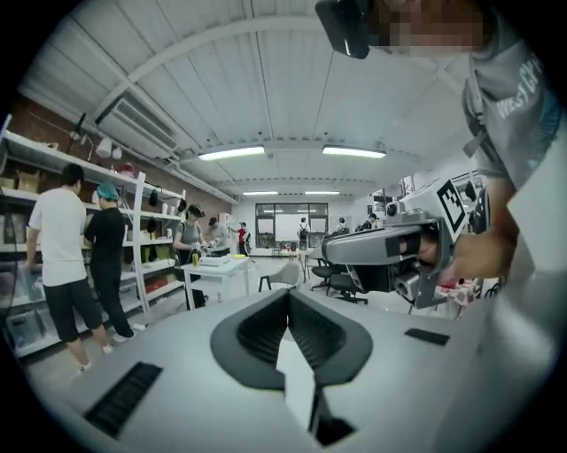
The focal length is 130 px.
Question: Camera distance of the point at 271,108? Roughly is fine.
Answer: around 1.5m

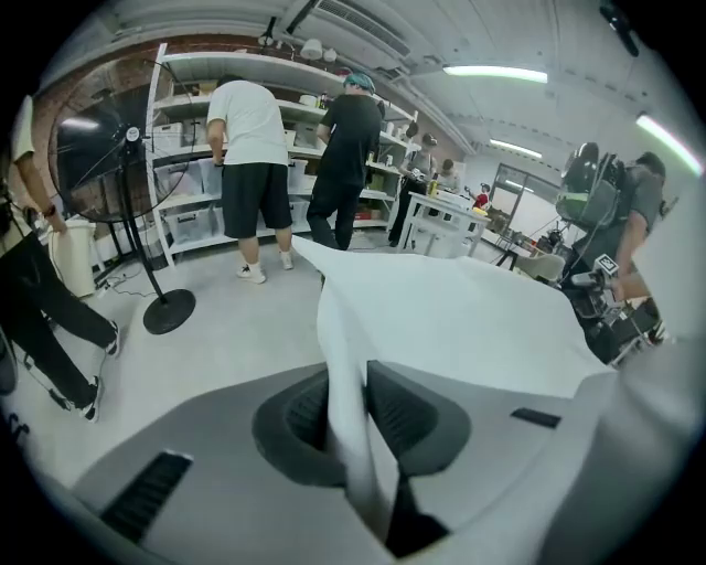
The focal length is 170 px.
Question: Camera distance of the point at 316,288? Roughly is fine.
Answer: around 1.2m

